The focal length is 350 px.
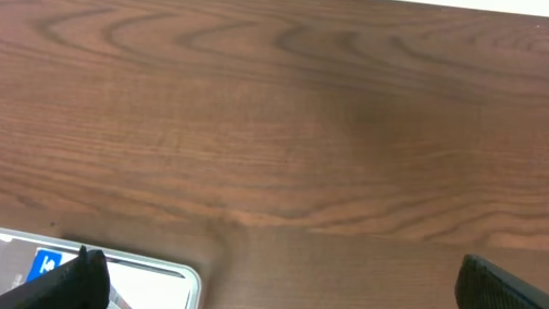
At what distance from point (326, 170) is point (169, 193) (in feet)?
0.648

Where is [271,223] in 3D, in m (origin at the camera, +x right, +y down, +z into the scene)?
(-0.004, 0.083, 0.428)

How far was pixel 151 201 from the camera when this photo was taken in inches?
16.94

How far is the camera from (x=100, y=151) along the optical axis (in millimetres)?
446

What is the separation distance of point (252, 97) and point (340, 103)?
0.119 meters

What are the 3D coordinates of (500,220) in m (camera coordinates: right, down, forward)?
(0.286, 0.083, 0.437)

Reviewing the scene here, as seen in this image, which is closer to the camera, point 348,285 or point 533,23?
point 348,285

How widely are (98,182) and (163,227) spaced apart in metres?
0.100

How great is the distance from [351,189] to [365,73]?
0.547 ft

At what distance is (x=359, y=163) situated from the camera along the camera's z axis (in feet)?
1.482

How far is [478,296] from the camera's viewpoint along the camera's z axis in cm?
8.5

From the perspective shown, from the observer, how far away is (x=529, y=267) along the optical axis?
42.2 cm

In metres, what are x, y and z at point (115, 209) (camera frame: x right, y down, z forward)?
(-0.190, 0.066, 0.427)

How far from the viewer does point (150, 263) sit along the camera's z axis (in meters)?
0.405

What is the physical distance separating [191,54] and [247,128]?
0.436ft

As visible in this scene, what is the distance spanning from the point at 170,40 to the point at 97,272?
1.491 ft

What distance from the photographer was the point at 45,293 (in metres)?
0.072

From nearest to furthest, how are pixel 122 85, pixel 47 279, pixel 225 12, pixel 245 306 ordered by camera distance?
pixel 47 279 < pixel 245 306 < pixel 122 85 < pixel 225 12

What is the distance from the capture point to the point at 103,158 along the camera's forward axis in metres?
0.443

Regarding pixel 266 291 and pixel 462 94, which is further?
pixel 462 94

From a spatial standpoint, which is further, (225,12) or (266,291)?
(225,12)

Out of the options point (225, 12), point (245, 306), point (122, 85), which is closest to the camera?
point (245, 306)

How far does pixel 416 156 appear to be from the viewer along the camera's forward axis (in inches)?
17.99
